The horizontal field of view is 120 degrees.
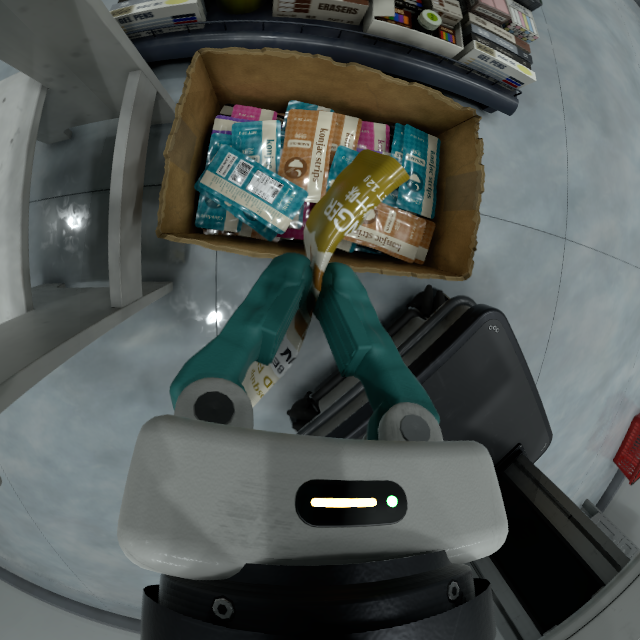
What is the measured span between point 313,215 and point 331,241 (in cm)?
2.5

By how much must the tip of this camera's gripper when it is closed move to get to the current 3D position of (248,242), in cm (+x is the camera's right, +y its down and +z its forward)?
(-9.0, -8.5, 26.3)

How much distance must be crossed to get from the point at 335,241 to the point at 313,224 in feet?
0.068

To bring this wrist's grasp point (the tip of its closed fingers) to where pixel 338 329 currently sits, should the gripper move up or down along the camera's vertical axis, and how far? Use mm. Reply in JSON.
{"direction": "down", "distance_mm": 20}

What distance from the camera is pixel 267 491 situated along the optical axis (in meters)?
0.040

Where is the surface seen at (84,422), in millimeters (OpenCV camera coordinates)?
(-587, 256, 574)

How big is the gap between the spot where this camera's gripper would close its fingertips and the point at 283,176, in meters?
0.287

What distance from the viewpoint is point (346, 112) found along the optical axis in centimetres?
37.5

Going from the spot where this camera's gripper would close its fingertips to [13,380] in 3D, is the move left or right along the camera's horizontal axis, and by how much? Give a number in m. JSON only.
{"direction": "left", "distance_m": 0.209}

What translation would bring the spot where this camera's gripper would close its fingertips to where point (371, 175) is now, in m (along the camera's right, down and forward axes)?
(0.021, -0.034, -0.025)

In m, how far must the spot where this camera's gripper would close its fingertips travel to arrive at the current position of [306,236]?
0.019

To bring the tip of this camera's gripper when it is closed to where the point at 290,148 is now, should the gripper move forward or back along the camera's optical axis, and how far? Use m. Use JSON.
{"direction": "forward", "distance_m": 0.224}

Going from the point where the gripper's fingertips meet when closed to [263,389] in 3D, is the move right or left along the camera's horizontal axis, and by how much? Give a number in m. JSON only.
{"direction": "left", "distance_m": 0.022}

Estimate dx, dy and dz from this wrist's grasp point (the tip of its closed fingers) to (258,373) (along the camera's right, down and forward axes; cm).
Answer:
(-2.5, 4.1, 1.6)

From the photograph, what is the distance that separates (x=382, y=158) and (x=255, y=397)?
116mm

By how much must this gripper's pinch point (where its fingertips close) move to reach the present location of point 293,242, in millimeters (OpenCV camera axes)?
(-45, -126, 426)

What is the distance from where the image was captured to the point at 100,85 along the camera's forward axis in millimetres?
253

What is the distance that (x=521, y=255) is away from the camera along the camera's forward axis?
643mm

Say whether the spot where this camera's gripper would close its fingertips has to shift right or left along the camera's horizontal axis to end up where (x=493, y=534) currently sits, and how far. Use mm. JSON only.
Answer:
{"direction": "right", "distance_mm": 37}

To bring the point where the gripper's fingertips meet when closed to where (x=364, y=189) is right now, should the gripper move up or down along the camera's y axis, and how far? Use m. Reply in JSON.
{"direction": "up", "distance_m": 0.028}
